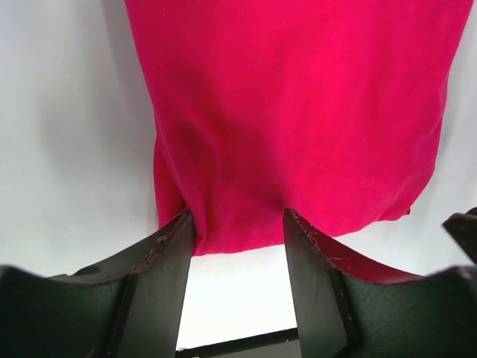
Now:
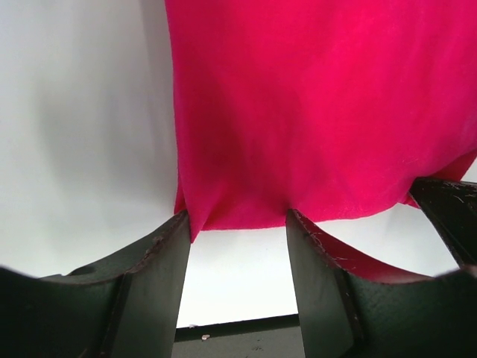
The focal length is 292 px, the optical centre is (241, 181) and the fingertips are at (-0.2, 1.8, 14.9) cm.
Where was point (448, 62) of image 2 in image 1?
[394, 96]
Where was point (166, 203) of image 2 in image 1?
[143, 225]
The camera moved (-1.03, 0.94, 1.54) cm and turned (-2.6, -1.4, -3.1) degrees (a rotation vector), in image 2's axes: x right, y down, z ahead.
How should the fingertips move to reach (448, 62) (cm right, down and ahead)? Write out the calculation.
Match in image 1: (394, 96)
Lens distortion: small
With the camera's turn undone = (394, 96) rotated by (2.6, 1.4, 3.1) degrees = (410, 89)
Parallax in x = 410 − 448 = -38 px
Pixels from centre = 410 − 241 = 169 px
Depth = (focal length × move right − pixels from centre × move ahead) ÷ parallax = (292 × (-1.03) − 169 × 1.54) ÷ (-38) = (-300.76 − 260.26) ÷ (-38) = -561.02 ÷ (-38) = 14.8 cm
Right of the camera = (x − centre x) × depth ÷ focal length = (448 − 241) × 14.8 ÷ 292 = 10.5 cm
Down from the camera = (y − centre y) × depth ÷ focal length = (62 − 181) × 14.8 ÷ 292 = -6.0 cm
From the fingertips = (right, down, depth) − fingertips = (10.5, -6.0, 14.8) − (-0.2, 1.8, 14.9) = (10.7, -7.8, -0.1) cm
Would the fingertips close on that exact spot? no
